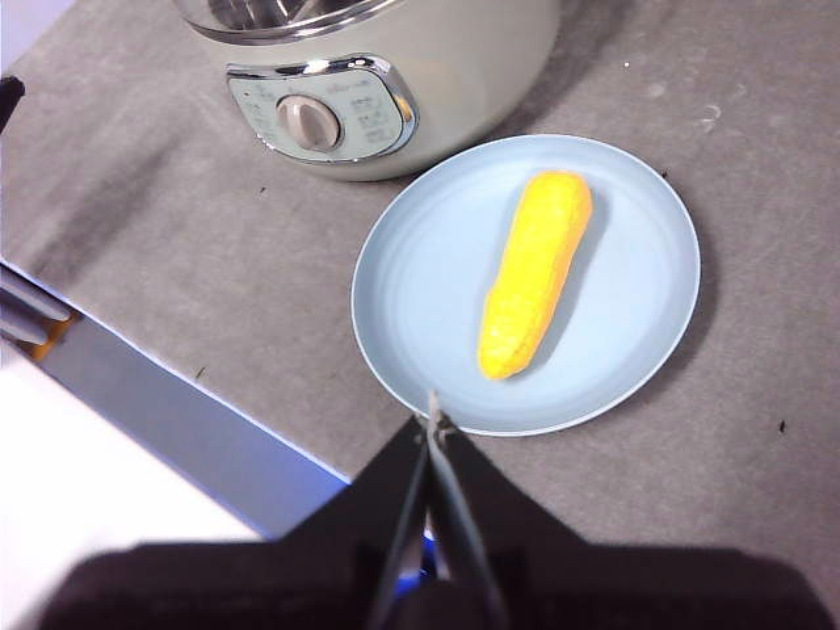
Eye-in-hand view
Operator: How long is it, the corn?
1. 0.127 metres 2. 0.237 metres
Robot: 1
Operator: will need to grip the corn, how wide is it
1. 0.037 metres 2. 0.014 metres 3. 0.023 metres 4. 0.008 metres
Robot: 1
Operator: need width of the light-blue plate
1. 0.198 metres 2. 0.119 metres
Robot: 1
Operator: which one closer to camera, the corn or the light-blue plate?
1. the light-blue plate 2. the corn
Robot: 2
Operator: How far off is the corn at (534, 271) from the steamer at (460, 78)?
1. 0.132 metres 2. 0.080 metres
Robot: 1
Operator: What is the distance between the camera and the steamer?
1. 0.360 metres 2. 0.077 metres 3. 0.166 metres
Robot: 1
